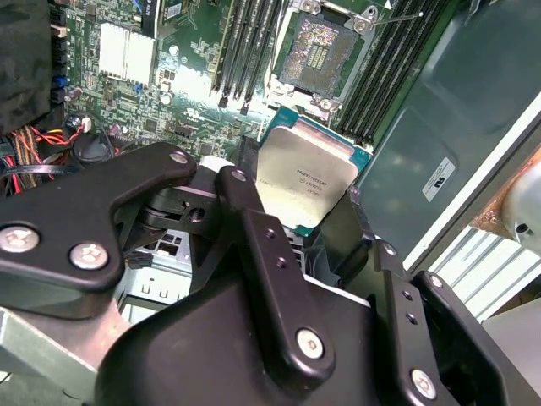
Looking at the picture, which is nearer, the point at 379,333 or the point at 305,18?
the point at 379,333

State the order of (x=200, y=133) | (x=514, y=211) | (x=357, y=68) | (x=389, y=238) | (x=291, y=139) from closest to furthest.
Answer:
(x=291, y=139) → (x=389, y=238) → (x=357, y=68) → (x=200, y=133) → (x=514, y=211)

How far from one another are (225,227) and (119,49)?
26.3cm

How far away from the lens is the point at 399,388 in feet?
0.21

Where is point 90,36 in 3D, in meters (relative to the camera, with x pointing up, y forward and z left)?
(0.142, 0.287, 0.155)

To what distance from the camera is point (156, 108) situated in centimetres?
32.3

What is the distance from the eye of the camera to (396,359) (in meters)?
0.07

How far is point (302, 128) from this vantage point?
0.453 feet

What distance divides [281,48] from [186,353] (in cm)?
28.0

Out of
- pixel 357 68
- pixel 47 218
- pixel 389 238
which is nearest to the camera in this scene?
pixel 47 218

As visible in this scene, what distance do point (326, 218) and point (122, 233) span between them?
0.309 feet

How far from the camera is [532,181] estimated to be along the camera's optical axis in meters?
0.35

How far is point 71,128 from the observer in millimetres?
337

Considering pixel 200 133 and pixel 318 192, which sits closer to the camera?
pixel 318 192

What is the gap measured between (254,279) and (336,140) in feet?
0.29

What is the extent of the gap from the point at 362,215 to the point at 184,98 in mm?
237

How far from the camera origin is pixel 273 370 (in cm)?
5.9

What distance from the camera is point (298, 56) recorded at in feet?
0.95

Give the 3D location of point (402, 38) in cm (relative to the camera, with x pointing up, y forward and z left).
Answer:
(13.7, 27.9, -11.2)

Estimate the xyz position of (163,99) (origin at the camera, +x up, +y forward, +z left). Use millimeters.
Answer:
(96, 316, 100)

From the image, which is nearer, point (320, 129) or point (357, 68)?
point (320, 129)

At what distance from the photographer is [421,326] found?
8.4cm

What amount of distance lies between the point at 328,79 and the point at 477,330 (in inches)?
9.88
